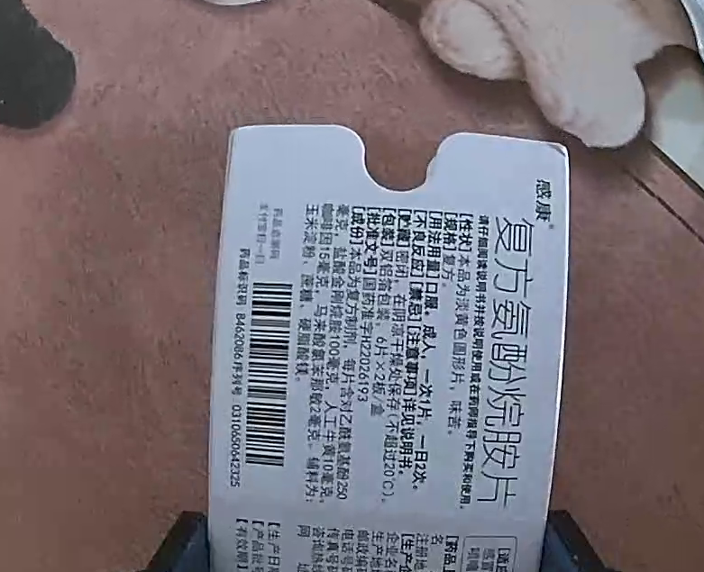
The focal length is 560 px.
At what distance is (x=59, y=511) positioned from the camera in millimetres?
199

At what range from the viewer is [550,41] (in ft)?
0.730

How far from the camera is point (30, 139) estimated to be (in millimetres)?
233

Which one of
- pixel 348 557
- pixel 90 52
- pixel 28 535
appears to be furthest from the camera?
pixel 90 52

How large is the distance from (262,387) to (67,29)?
0.761ft

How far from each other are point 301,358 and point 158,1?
211 millimetres

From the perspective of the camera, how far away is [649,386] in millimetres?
199

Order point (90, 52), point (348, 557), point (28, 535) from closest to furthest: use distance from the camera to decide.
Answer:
point (348, 557), point (28, 535), point (90, 52)

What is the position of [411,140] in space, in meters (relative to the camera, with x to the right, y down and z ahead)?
(0.024, -0.060, 0.222)

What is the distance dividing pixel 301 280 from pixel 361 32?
0.493 ft

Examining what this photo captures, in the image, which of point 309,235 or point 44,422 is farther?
point 44,422

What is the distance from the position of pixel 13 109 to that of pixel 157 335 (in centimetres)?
14.9

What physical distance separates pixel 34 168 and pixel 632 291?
272 millimetres

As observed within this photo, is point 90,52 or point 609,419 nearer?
point 609,419

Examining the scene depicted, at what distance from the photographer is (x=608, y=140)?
8.54 inches

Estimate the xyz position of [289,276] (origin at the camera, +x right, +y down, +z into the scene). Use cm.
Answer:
(-1.5, -0.2, 13.5)

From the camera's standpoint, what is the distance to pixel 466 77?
227 mm

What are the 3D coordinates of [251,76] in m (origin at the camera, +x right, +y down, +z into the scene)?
(-0.044, -0.094, 0.231)

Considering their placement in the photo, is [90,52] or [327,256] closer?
[327,256]

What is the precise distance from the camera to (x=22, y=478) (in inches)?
8.04

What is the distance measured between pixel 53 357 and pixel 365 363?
16.0 cm

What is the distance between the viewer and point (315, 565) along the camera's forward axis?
12.5cm

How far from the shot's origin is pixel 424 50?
0.230 meters
